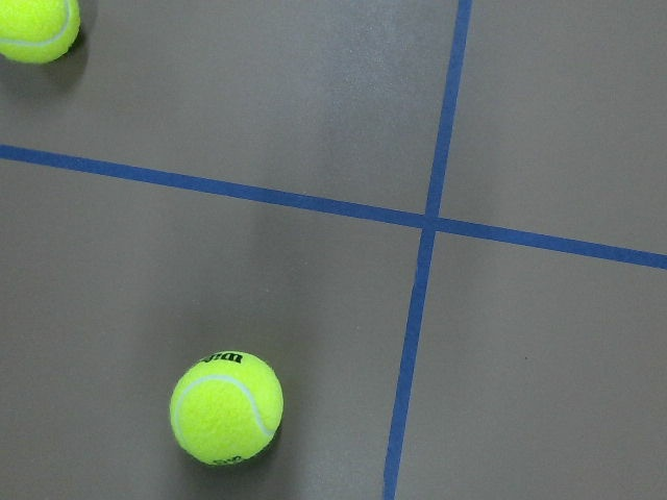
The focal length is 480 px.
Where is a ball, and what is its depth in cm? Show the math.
Position in the image: (225, 406)
Endpoints: (226, 351), (226, 464)
Span in the image = 464 − 351 = 113 px
Physical span ≈ 6.5 cm
Depth = focal length × physical span / span in the image = 480 × 6.5 / 113 = 27.6 cm
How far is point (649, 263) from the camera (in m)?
0.347
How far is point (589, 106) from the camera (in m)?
0.357
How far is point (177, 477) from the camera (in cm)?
33.7
